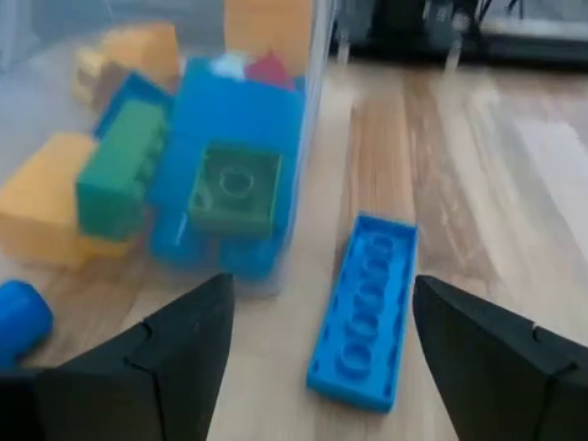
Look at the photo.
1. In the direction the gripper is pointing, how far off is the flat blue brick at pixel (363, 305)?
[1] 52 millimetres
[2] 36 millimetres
[1]
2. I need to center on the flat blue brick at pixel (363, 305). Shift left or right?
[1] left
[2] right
[2]
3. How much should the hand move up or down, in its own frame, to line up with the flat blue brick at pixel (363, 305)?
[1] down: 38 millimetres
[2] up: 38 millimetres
[1]
